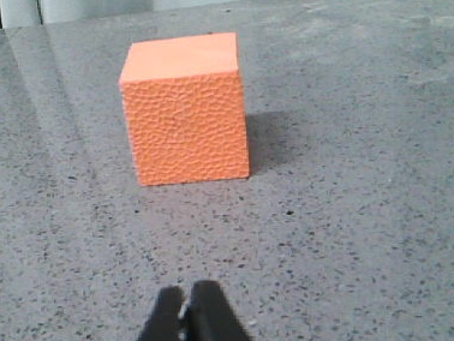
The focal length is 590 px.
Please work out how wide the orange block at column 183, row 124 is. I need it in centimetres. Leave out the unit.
5.8
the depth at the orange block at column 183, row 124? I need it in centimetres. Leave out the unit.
29.3
